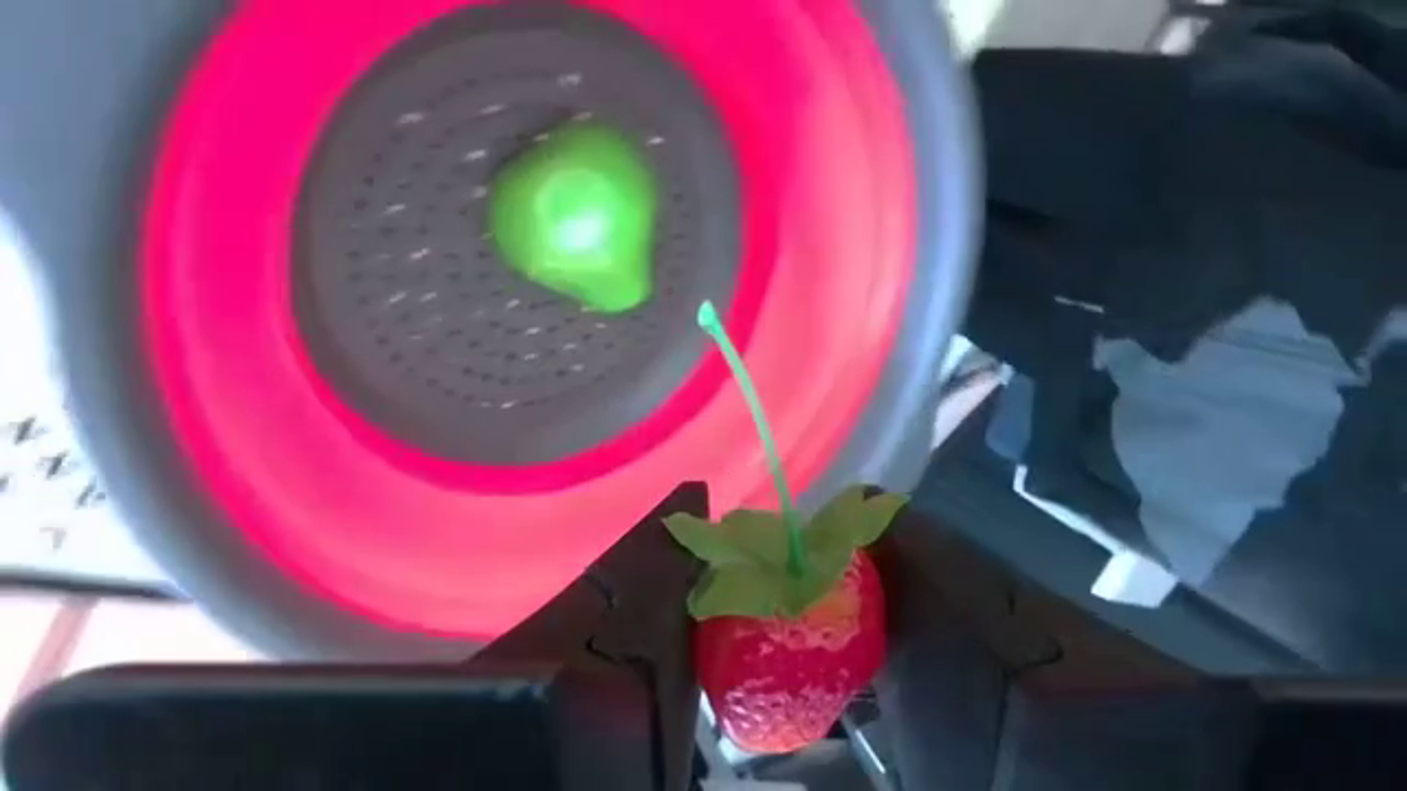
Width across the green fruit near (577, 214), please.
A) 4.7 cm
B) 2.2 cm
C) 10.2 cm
A
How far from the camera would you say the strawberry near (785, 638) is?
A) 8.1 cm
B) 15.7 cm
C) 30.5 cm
A
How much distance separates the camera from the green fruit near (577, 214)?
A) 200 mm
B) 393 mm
A
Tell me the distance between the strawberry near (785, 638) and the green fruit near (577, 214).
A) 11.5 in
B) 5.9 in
B
